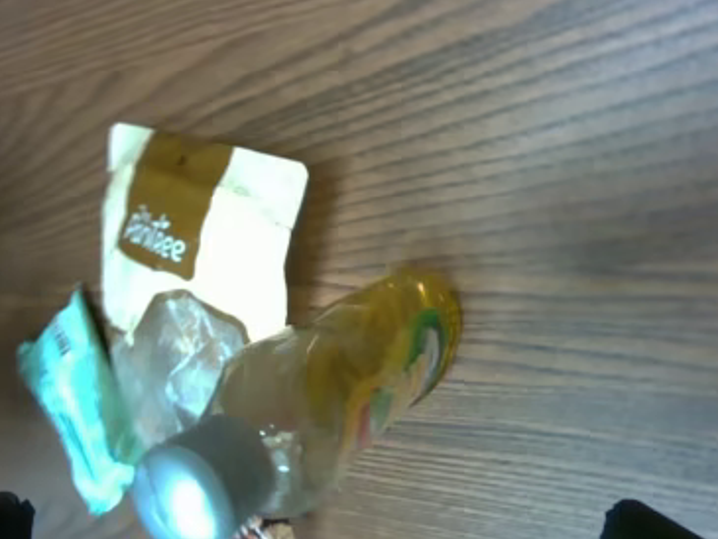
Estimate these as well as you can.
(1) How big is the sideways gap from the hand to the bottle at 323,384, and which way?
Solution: left 0.3 cm
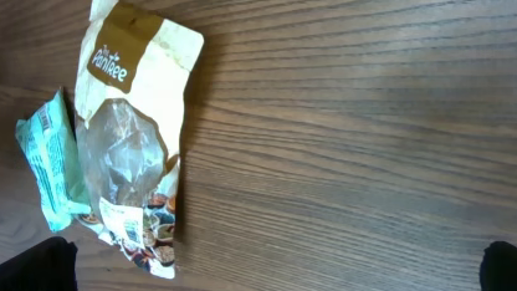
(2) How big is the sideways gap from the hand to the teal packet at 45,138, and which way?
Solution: left 23.7 cm
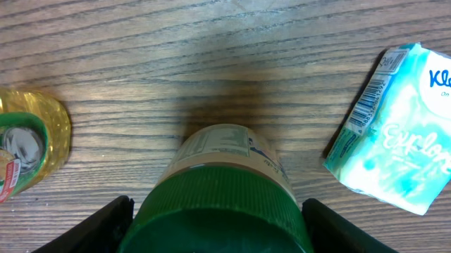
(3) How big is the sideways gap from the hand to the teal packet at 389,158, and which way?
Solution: right 8.3 cm
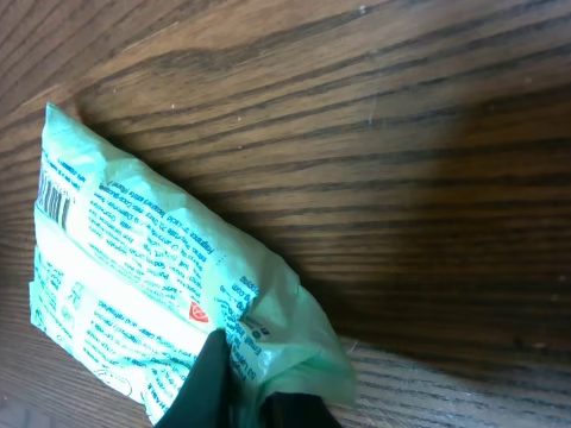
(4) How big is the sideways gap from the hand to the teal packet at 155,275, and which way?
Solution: left 3.0 cm
